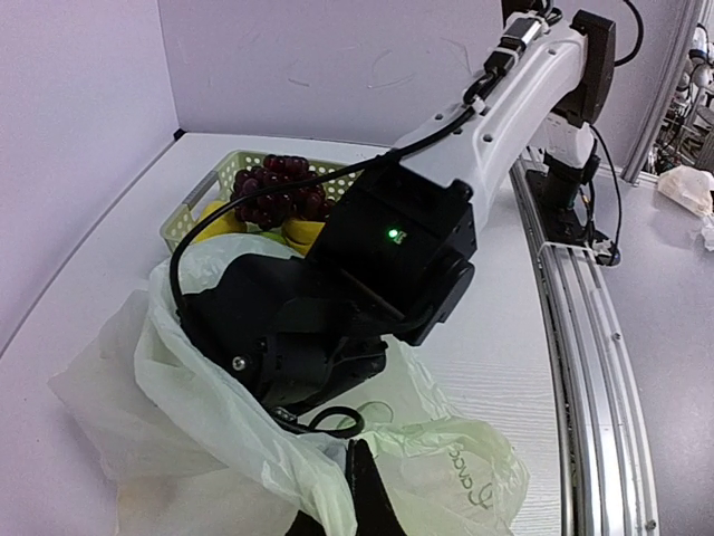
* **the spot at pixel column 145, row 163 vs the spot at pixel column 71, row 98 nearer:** the spot at pixel column 71, row 98
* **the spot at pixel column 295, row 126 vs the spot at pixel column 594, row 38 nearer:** the spot at pixel column 594, row 38
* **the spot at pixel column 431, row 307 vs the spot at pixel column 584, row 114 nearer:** the spot at pixel column 431, row 307
